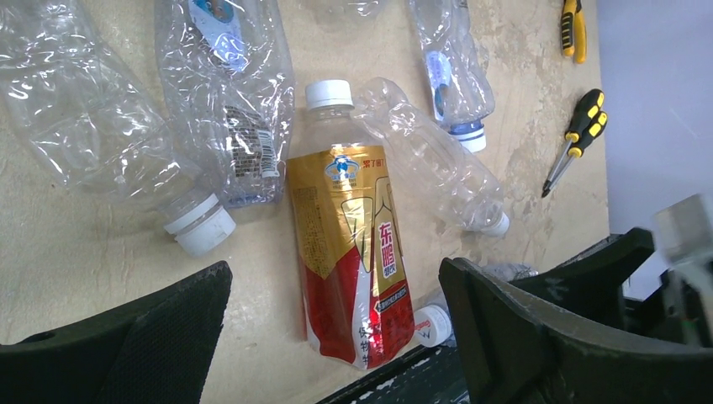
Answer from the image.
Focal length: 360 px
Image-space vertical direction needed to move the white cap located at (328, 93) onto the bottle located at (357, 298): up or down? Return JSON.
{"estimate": "down"}

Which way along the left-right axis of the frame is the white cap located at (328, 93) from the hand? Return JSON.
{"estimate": "left"}

